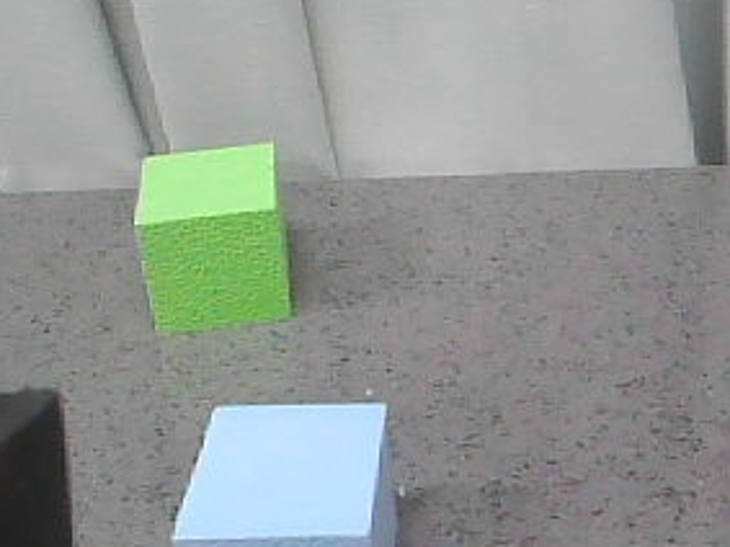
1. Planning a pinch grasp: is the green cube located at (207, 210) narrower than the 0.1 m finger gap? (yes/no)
Yes.
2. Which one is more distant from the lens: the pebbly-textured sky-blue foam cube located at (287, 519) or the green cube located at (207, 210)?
The green cube.
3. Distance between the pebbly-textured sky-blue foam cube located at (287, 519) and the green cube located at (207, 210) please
7.7 in.
